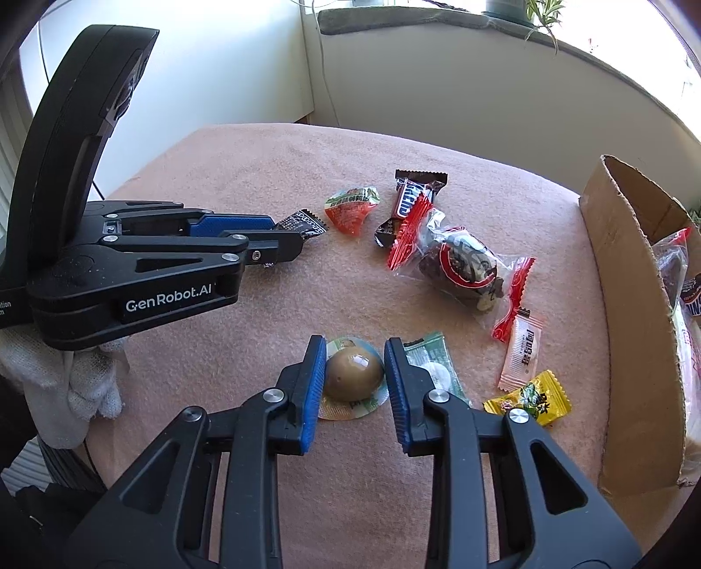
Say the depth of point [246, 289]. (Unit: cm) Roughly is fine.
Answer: 16 centimetres
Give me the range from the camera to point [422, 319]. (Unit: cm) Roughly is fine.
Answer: 14 centimetres
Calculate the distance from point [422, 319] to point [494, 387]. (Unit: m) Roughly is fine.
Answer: 0.05 metres
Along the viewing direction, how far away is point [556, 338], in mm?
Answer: 122 millimetres
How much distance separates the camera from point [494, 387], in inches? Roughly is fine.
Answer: 4 inches
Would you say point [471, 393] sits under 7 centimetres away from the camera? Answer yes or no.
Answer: no
